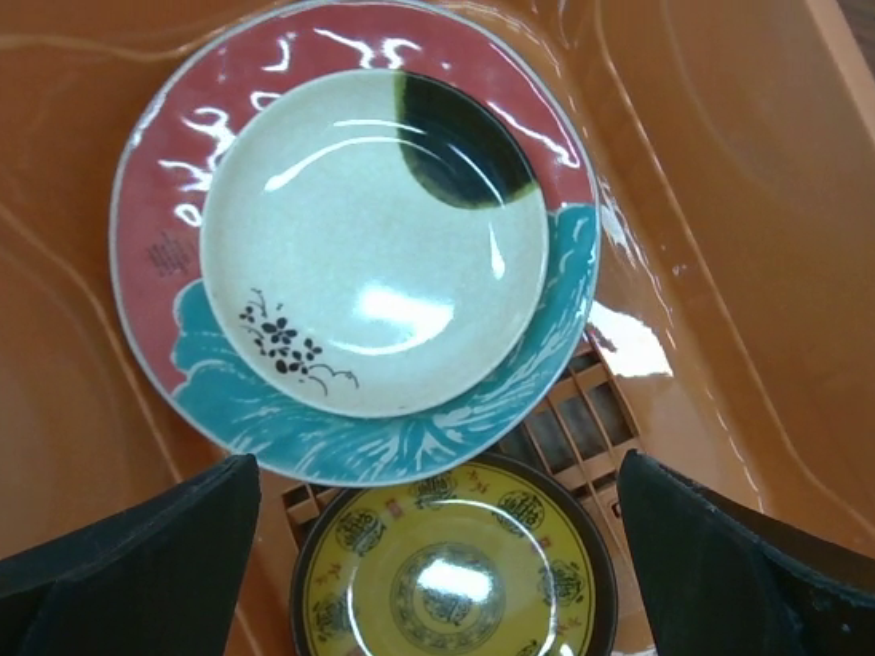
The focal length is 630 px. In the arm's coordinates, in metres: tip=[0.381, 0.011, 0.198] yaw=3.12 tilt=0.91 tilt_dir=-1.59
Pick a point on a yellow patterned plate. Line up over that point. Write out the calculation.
Yellow patterned plate: pixel (455, 596)
Going straight down, the gripper lands at: (444, 442)
Offset right in the picture ≈ 0.006 m
Offset up in the picture ≈ -0.075 m
Picture right, in the arm's axes = (cos(yaw), sin(yaw)) = (cos(3.12), sin(3.12)) = (-1.000, 0.022)
Picture up, in the arm's axes = (-sin(yaw), cos(yaw)) = (-0.022, -1.000)
Move = offset right * picture right + offset up * picture up = 0.006 * (-1.000, 0.022) + (-0.075) * (-0.022, -1.000) = (-0.004, 0.075) m
Target = tip + move = (0.381, 0.011) + (-0.004, 0.075) = (0.377, 0.086) m
Distance to move = sqrt((-0.004)^2 + 0.075^2) = 0.075 m
Lined up before moving (within 0.02 m)? 0.075 >= 0.02, so no
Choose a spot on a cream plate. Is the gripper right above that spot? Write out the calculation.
Cream plate: pixel (374, 252)
Going straight down, the gripper lands at: (444, 442)
Offset right in the picture ≈ -0.031 m
Offset up in the picture ≈ 0.084 m
Picture right, in the arm's axes = (cos(yaw), sin(yaw)) = (cos(3.12), sin(3.12)) = (-1.000, 0.022)
Picture up, in the arm's axes = (-sin(yaw), cos(yaw)) = (-0.022, -1.000)
Move = offset right * picture right + offset up * picture up = -0.031 * (-1.000, 0.022) + 0.084 * (-0.022, -1.000) = (0.029, -0.085) m
Target = tip + move = (0.381, 0.011) + (0.029, -0.085) = (0.410, -0.074) m
Distance to move = sqrt(0.029^2 + (-0.085)^2) = 0.090 m
Lined up (within 0.02 m)? 0.090 >= 0.02, so no
